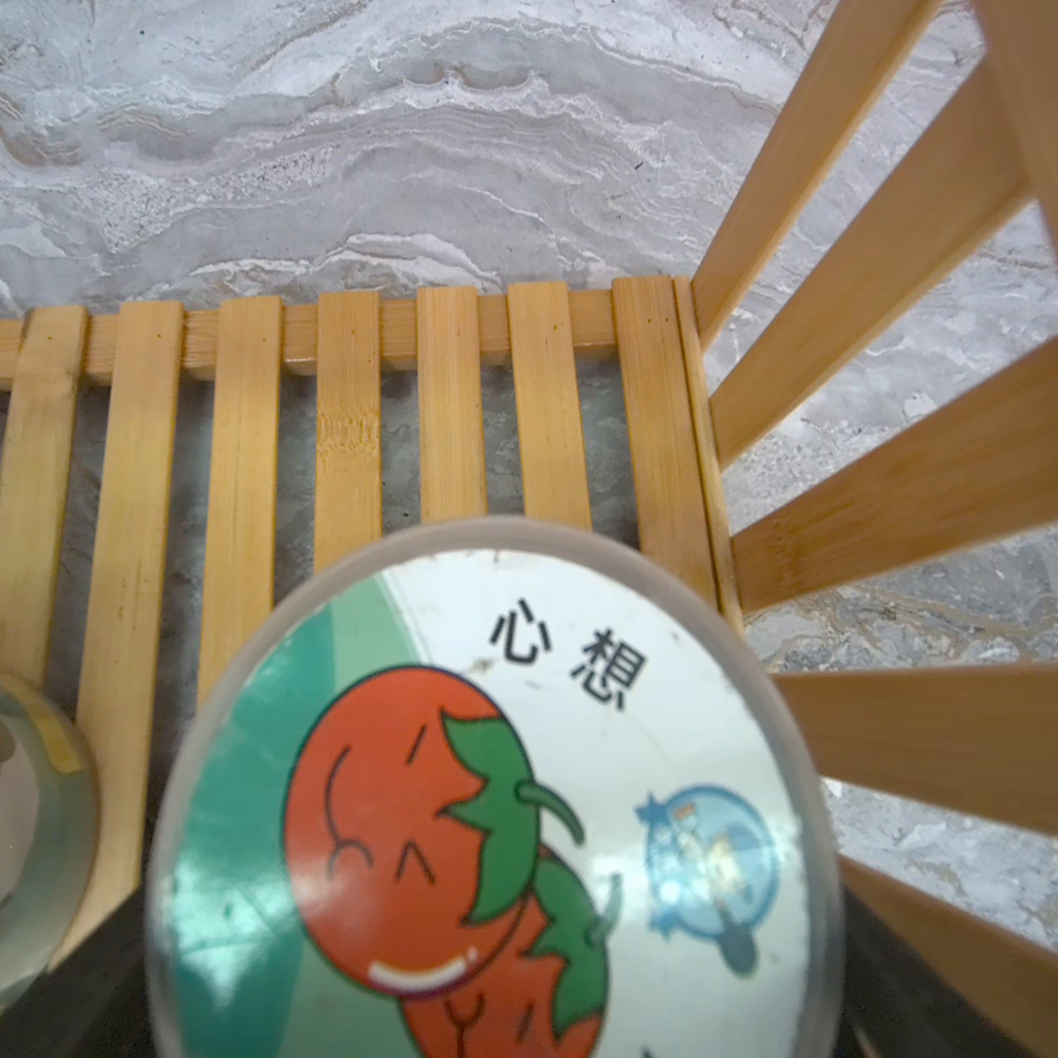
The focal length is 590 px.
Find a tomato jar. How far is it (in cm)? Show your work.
Pixel: (495, 843)
Edges: (167, 788), (819, 788)
Size in the image = 819 − 167 = 652 px
Real size ≈ 8.1 cm
Depth = focal length × real size ÷ size in the image = 590 × 8.1 ÷ 652 = 7.3 cm
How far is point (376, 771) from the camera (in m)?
0.073
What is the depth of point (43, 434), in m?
0.178
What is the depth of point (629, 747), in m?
0.074
